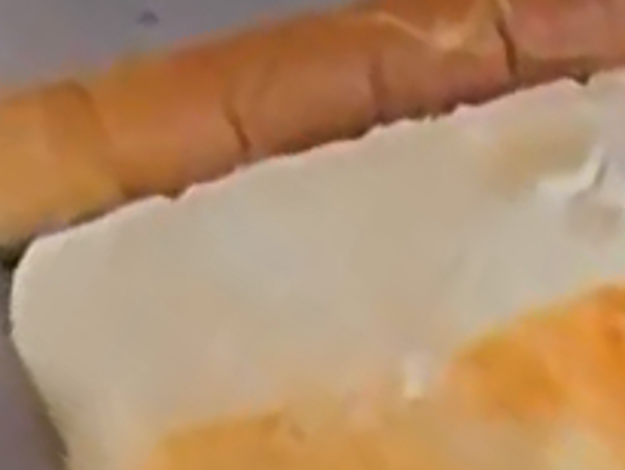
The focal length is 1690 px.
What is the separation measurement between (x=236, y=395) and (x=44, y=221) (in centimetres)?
15.9

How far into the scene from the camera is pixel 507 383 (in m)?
0.723

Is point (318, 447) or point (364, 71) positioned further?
point (364, 71)

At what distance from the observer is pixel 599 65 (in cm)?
87.4

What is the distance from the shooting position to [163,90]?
2.861 ft

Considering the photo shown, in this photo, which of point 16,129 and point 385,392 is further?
point 16,129

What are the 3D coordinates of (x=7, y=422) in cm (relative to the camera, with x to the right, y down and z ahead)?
(-13.8, 8.6, 79.3)

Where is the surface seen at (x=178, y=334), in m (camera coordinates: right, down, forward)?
(-0.058, 0.044, 0.754)

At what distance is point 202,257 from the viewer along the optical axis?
2.557ft

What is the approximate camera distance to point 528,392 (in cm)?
72.0

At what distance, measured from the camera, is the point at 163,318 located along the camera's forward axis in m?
0.759

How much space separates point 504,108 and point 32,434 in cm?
27.8

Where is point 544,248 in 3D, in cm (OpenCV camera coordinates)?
(10.7, 0.6, 77.6)

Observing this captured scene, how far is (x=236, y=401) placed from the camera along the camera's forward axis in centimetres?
73.4

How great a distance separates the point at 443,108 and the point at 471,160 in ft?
0.195

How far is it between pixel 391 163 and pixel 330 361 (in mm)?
123

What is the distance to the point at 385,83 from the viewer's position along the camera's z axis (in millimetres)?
855

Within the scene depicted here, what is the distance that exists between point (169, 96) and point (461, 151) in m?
0.156

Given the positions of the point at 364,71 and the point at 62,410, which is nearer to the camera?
the point at 62,410

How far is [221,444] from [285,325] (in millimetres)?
64

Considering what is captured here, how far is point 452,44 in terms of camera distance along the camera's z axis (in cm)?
87.0
